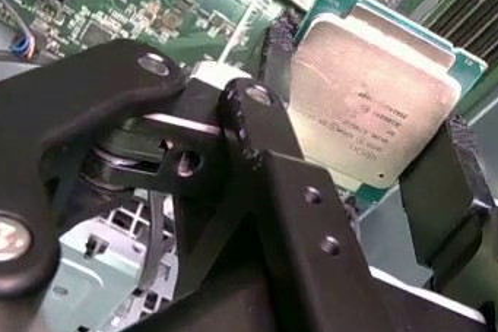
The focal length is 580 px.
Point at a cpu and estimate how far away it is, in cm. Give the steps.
Pixel: (373, 108)
Opposite edges: (292, 54), (432, 135)
Apparent size = √((432 − 292)² + (135 − 54)²) = 162 px
True size ≈ 4.2 cm
Distance = focal length × true size / apparent size = 580 × 4.2 / 162 = 15.0 cm
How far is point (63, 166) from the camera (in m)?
0.087
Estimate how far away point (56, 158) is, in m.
0.082
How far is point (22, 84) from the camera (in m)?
0.084
